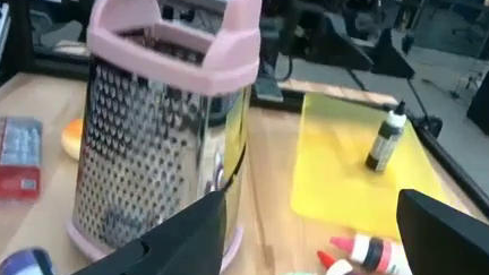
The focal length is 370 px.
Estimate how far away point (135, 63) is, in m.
0.236
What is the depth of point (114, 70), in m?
0.252
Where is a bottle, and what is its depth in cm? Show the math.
Location: (392, 127)
Endpoints: (372, 168), (404, 103)
Apparent span = √((404 - 372)² + (168 - 103)²) = 72 px
True span ≈ 11.3 cm
Distance from the camera = focal length · true span / apparent span = 370 · 11.3 / 72 = 58.1 cm
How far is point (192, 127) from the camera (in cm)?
25.6
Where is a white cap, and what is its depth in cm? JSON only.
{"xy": [341, 267], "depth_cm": 35.6}
